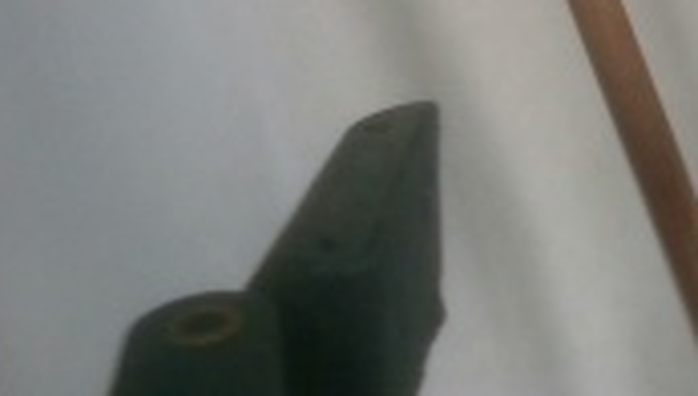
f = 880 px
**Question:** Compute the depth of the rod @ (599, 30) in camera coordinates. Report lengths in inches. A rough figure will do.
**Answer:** 7 in

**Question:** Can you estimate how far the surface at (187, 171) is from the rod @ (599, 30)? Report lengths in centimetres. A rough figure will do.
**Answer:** 9 cm

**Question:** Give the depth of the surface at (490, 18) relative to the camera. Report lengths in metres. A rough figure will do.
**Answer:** 0.19 m

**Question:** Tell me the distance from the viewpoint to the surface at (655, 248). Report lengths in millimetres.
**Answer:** 188 mm

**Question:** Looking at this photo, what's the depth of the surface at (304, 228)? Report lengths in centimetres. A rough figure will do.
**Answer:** 8 cm

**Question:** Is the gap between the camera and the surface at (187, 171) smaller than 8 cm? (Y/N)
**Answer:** N

